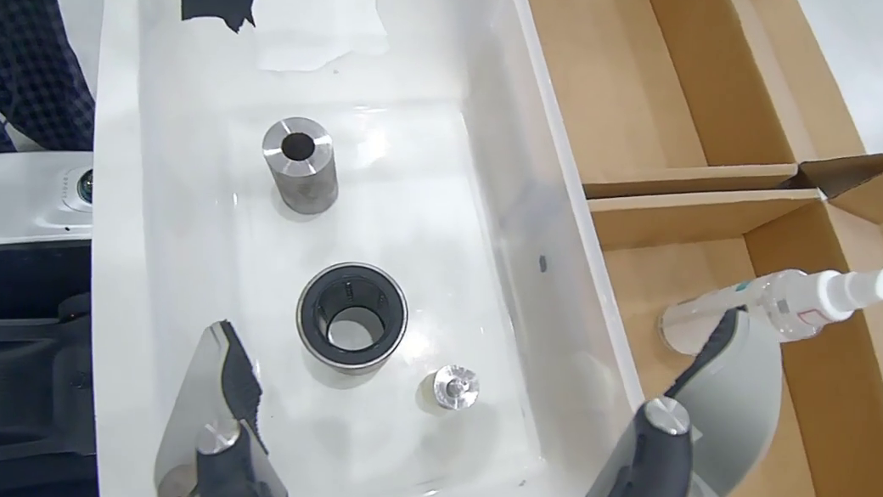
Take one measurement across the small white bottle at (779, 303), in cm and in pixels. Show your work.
Physical span ≈ 3.8 cm
Edge pixels: (772, 274), (789, 341)
Span in the image = √((789 - 772)² + (341 - 274)²) = 69 px
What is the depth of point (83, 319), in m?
0.515
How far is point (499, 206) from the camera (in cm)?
28.4
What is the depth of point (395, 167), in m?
0.287
